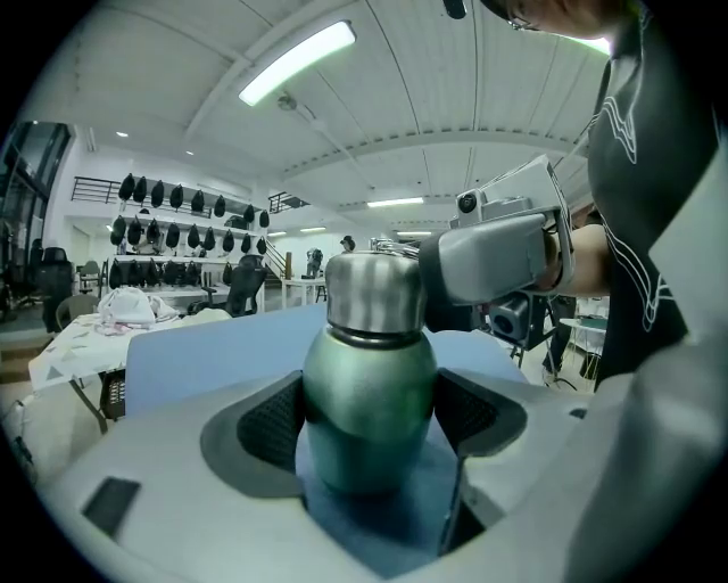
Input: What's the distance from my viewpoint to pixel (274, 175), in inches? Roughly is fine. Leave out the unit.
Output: 106
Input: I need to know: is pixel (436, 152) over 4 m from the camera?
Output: no
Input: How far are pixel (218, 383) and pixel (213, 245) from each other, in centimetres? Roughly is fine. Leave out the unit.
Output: 224
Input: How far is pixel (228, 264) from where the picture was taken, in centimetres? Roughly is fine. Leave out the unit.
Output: 179
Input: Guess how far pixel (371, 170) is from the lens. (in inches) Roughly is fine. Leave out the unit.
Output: 109
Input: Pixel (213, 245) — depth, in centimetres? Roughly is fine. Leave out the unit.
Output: 157
